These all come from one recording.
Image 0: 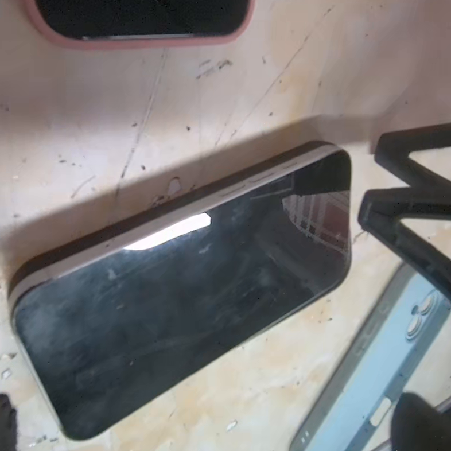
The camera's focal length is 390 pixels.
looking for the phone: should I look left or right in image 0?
left
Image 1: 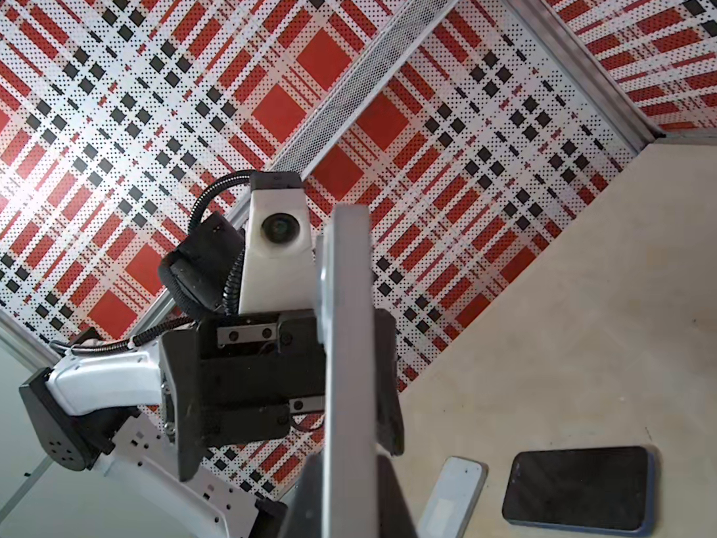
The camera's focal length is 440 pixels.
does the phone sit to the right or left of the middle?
right
